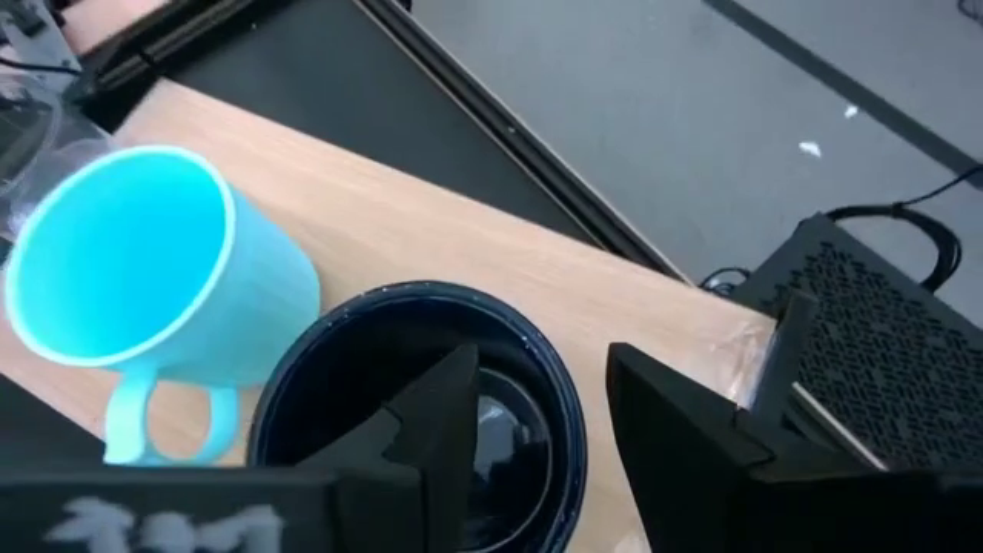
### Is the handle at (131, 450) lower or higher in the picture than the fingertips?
The handle at (131, 450) is lower in the picture.

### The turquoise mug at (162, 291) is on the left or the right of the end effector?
For the turquoise mug at (162, 291), it's left.

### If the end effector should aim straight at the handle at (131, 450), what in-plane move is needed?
Needs 5.0 inches to the left and 2.1 inches down to point at the handle at (131, 450).

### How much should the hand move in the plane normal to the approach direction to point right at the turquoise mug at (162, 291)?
The alignment correction needed for the turquoise mug at (162, 291) in the gripper's own frame is 6.1 inches to the left and 1.0 inches down.

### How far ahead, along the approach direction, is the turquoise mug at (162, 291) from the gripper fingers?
Around 4.1 inches forward.

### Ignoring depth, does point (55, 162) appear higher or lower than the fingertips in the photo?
In the photo, point (55, 162) appears higher than the fingertips.

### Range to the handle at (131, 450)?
I'd say 6.2 inches.

